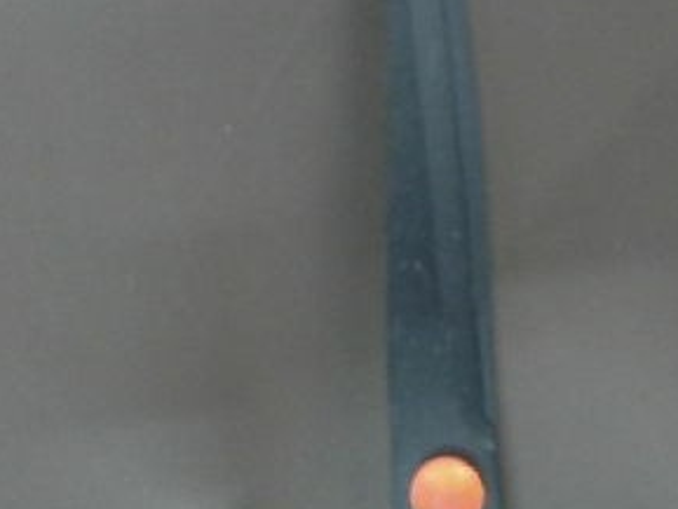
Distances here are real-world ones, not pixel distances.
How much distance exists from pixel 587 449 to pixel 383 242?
0.131ft

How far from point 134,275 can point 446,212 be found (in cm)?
4.3

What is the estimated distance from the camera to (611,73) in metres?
0.138

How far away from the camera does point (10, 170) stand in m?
0.148

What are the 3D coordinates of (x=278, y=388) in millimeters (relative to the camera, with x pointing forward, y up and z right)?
(150, -18, -8)

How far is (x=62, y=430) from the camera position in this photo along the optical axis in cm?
15.4

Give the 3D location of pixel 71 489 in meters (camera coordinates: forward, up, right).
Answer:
(0.155, -0.033, -0.037)

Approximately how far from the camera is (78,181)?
0.483 feet

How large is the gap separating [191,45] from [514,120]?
0.043 metres

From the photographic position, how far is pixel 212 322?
0.489 feet

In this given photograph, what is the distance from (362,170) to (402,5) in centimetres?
2.2

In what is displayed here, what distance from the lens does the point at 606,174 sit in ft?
0.462

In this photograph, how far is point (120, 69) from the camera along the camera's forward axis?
14.4cm

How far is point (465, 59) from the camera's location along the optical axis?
0.454 ft

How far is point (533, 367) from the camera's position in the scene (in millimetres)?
146

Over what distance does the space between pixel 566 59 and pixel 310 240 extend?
4.1 cm

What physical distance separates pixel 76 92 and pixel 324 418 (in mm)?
55

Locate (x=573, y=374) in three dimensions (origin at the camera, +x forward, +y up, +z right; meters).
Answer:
(0.146, -0.016, 0.032)
